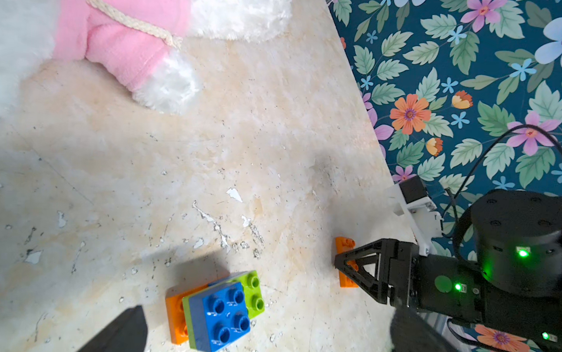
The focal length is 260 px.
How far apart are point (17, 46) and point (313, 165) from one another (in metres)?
0.334

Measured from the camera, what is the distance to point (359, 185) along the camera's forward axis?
0.498 metres

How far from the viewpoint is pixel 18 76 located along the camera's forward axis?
15.3 centimetres

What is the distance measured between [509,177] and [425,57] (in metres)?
0.305

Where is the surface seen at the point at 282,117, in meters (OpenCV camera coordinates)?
(0.001, -0.081, 0.383)

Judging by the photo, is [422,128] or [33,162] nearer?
[33,162]

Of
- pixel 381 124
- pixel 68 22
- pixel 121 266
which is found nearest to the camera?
pixel 68 22

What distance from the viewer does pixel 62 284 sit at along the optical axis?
6.34 inches

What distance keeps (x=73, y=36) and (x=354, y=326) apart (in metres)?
0.413

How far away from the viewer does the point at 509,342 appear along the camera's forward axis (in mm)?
599

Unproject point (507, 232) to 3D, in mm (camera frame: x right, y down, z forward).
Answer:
(166, 39, 196)

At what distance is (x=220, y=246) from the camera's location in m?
0.248

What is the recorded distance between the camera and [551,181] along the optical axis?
527mm

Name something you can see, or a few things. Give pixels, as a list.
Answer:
- loose long orange brick (344,245)

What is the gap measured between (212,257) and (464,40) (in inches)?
25.96

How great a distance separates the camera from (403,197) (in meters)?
0.320

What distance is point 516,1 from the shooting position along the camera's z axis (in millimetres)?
507

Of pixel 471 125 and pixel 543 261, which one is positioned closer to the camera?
pixel 543 261
